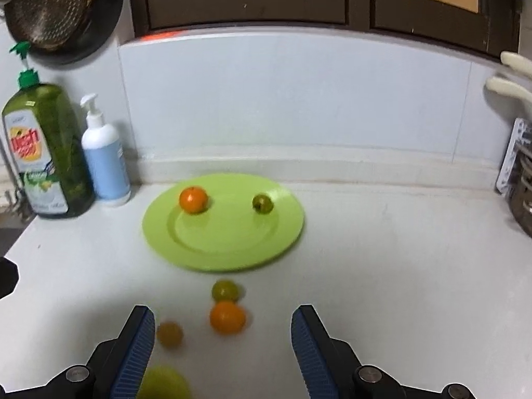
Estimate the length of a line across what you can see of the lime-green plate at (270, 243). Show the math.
True size ≈ 22.2 cm
Edges: (142, 223), (304, 223)
Size in the image = 304 − 142 = 162 px
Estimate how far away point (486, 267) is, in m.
0.336
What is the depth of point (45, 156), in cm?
42.3
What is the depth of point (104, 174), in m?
0.473
